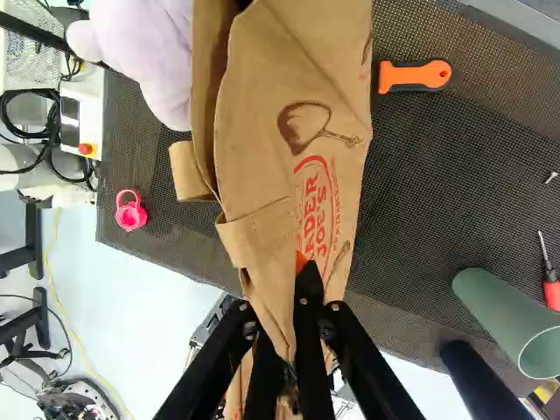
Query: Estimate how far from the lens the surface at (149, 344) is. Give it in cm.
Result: 142.9 cm, roughly.
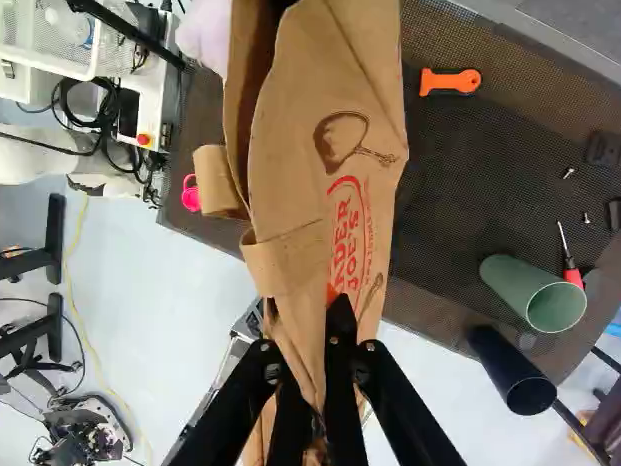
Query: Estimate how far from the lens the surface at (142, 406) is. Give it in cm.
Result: 167.8 cm, roughly.
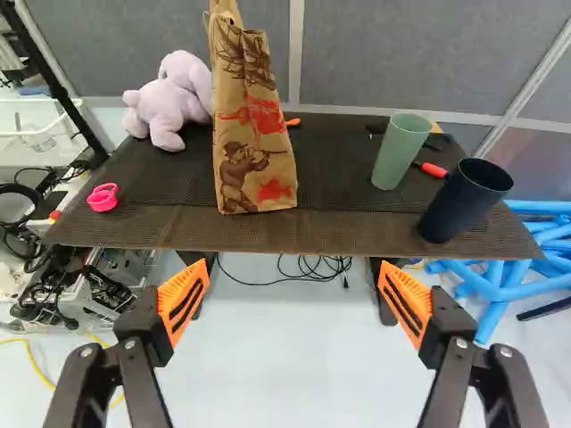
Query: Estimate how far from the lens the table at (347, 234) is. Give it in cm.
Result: 47.8 cm, roughly.
